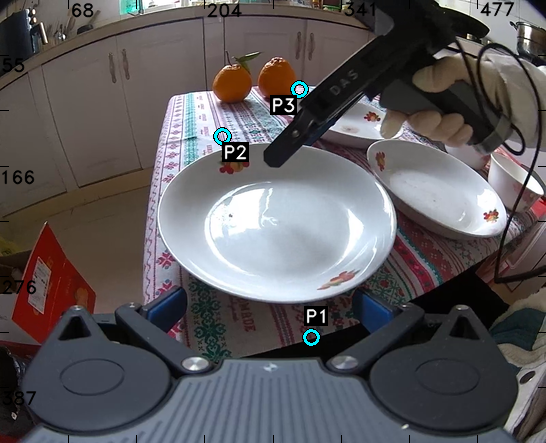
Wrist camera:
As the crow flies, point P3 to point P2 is 14.2in.
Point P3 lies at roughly 22.8in from the camera.
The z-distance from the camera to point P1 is 5.6in.
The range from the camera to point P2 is 13.4in.
